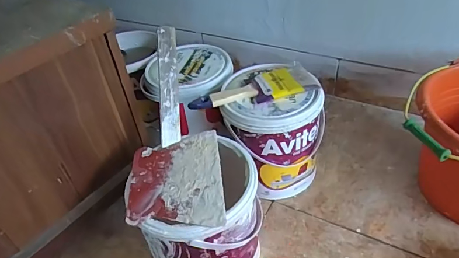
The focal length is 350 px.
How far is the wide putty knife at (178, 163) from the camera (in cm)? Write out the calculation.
Opposite edges: (173, 27), (170, 222)
Physical size parallel to the image plane ≈ 26.1 cm
Size in pixels = √((173 - 170)² + (222 - 27)²) = 195 px
Distance = focal length × physical size / size in pixels = 350 × 26.1 / 195 = 46.8 cm
